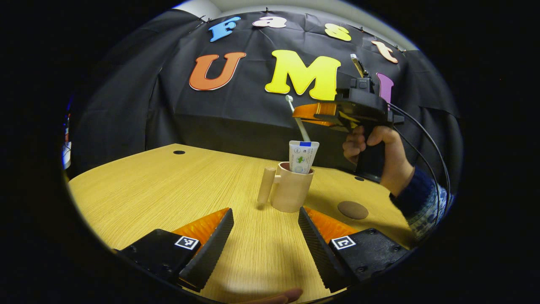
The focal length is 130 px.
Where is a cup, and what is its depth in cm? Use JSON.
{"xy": [292, 190], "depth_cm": 22.3}
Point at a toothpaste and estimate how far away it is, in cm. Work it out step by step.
Position in the image: (303, 156)
Edges: (289, 156), (314, 158)
Apparent size = sqrt((314 - 289)^2 + (158 - 156)^2) = 25 px
Real size: about 4.1 cm
Depth = focal length * real size / apparent size = 130 * 4.1 / 25 = 21.3 cm
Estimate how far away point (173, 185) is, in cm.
22.5
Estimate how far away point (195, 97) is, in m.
0.50
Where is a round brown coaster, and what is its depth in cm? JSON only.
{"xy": [352, 210], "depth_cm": 25.3}
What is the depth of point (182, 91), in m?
0.50
